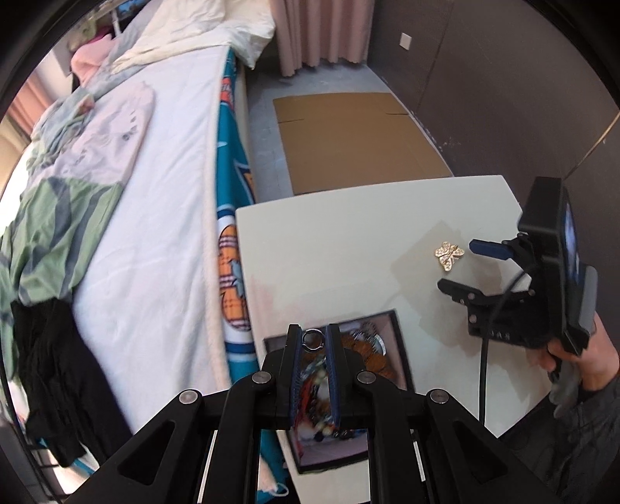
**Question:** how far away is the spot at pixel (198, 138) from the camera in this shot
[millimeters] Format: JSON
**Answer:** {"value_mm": 318}

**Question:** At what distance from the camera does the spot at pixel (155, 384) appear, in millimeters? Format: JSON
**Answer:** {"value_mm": 197}

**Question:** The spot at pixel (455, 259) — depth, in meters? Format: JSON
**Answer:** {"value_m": 0.250}

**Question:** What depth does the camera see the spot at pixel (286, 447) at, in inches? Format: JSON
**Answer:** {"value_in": 7.3}

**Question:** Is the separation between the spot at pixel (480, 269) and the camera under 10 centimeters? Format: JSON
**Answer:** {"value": false}

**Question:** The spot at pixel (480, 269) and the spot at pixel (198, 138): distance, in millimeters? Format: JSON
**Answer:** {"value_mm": 459}

